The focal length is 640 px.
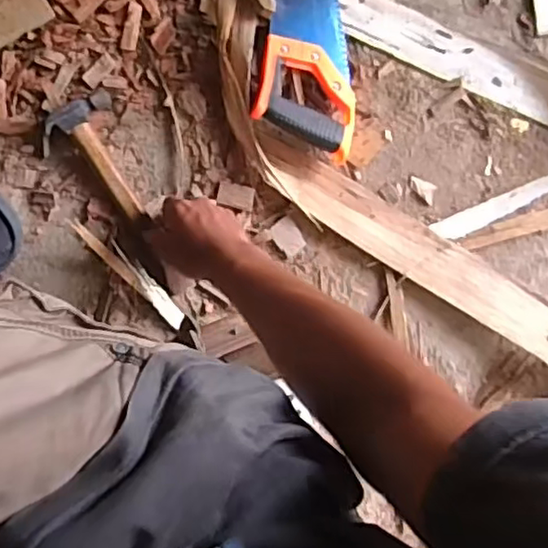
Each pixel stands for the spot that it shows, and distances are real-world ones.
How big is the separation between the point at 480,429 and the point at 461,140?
564mm

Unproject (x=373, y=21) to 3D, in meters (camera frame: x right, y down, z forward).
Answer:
(0.122, -0.308, 0.769)

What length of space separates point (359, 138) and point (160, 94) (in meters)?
0.243

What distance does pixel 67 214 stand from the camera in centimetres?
69.0

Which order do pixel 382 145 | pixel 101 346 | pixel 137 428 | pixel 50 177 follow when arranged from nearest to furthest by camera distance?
pixel 137 428
pixel 101 346
pixel 50 177
pixel 382 145

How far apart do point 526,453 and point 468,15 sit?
66.4 cm

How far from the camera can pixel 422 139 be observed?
795 millimetres

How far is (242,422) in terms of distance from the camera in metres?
0.359

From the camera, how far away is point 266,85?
27.68 inches

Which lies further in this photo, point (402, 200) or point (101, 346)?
point (402, 200)

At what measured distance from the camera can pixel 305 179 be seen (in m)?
0.755

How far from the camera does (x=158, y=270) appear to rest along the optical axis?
70.8 cm

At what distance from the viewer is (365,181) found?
2.561 feet

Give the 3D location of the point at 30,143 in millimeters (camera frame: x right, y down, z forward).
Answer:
(-268, -143, 672)

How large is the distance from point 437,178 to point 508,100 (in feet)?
0.451

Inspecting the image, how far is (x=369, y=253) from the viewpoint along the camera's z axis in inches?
30.50

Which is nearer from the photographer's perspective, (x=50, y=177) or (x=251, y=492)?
(x=251, y=492)

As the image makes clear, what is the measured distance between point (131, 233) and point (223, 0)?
0.286m

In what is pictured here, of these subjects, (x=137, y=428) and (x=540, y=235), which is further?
(x=540, y=235)

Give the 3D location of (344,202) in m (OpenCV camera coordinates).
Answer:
(0.082, -0.086, 0.765)

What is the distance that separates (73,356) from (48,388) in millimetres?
28

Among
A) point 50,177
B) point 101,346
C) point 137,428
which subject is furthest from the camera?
point 50,177

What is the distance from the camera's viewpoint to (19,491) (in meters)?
0.304
